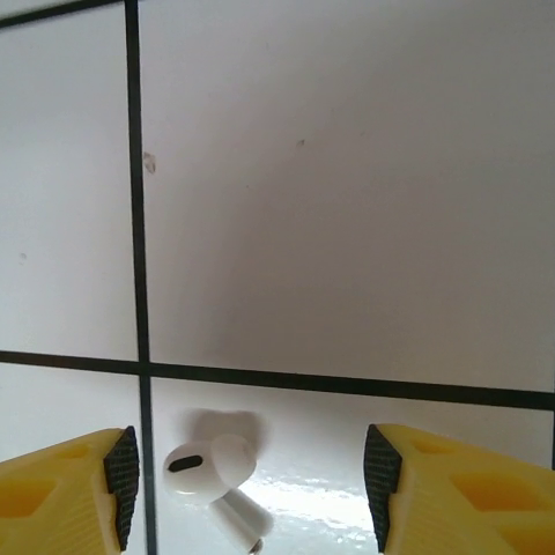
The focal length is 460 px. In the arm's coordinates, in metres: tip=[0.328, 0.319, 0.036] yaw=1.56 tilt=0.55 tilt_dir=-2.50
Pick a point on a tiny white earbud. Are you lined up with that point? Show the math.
Tiny white earbud: pixel (206, 465)
Where the gripper would land: (281, 415)
Gap right in the image ~ -0.019 m
Gap up in the image ~ -0.013 m
Image right, in the arm's axes = (cos(yaw), sin(yaw)) = (cos(1.56), sin(1.56)) = (0.011, 1.000)
Image up, in the arm's axes = (-sin(yaw), cos(yaw)) = (-1.000, 0.011)
Move = gap right * image right + gap up * image up = -0.019 * (0.011, 1.000) + (-0.013) * (-1.000, 0.011) = (0.013, -0.019) m
New position = tip + move = (0.328, 0.319) + (0.013, -0.019) = (0.341, 0.300) m
Distance to move = sqrt(0.013**2 + (-0.019)**2) = 0.023 m
Lined up (within 0.02 m)? 0.023 >= 0.02, so no
